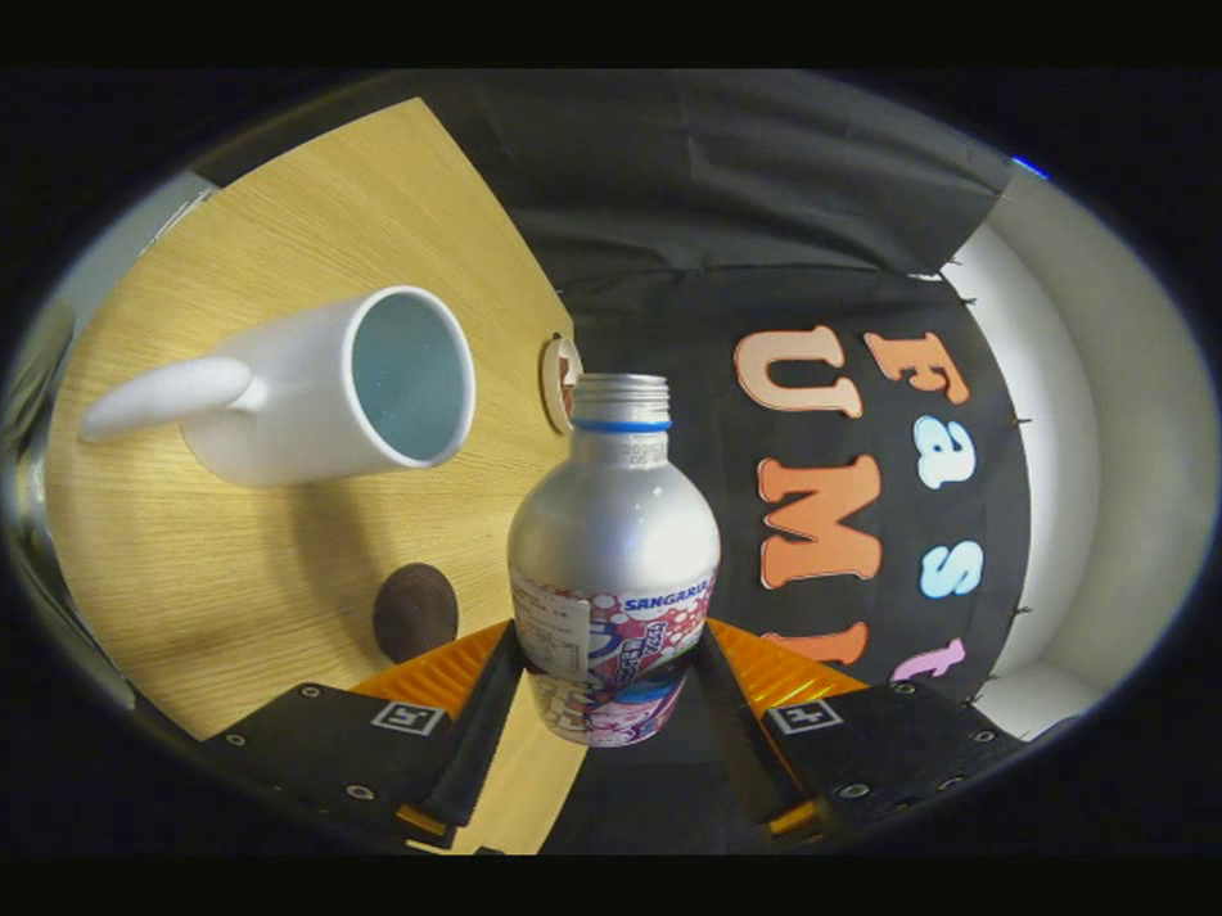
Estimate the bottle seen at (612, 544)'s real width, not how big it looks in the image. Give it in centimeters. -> approx. 6.1 centimeters
